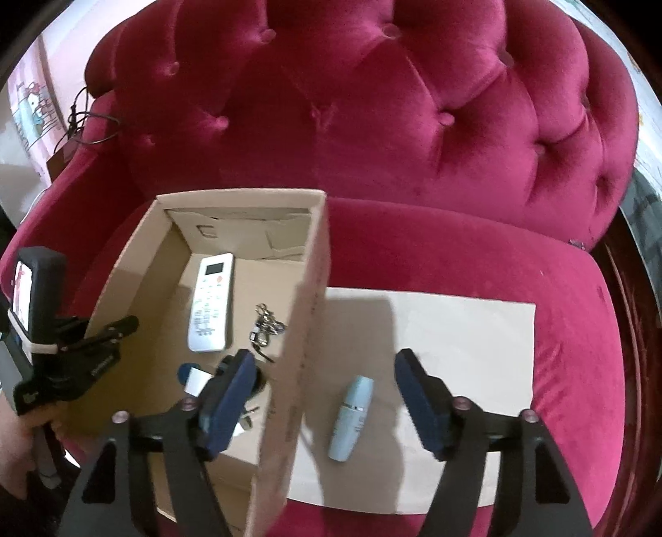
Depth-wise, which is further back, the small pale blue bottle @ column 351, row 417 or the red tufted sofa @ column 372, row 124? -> red tufted sofa
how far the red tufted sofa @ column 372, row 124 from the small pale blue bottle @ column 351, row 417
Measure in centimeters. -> 35.7
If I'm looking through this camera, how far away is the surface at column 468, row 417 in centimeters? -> 6.5
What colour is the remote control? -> White
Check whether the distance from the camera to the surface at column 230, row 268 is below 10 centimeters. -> no
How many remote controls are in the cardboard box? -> One
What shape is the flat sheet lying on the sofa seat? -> Rectangular
